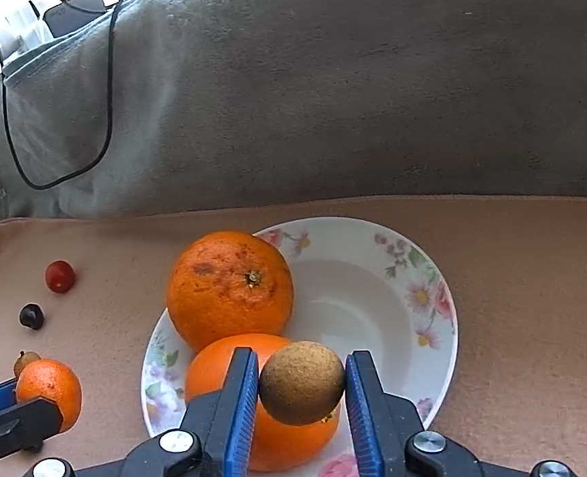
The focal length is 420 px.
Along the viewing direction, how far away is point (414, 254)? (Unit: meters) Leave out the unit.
0.227
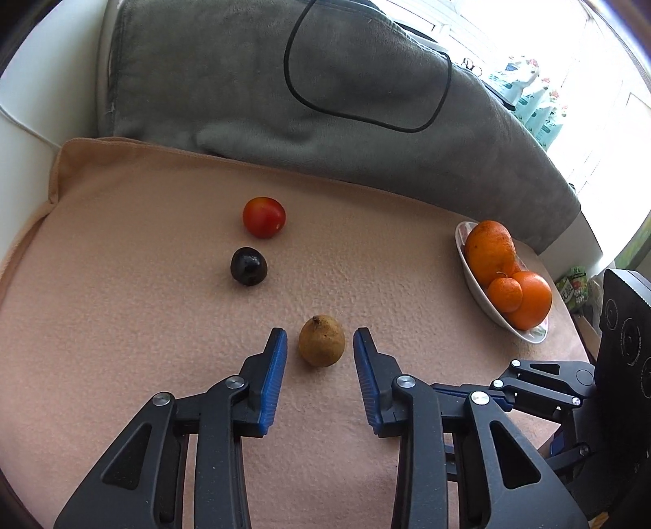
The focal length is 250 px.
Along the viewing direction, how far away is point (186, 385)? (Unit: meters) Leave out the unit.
0.105
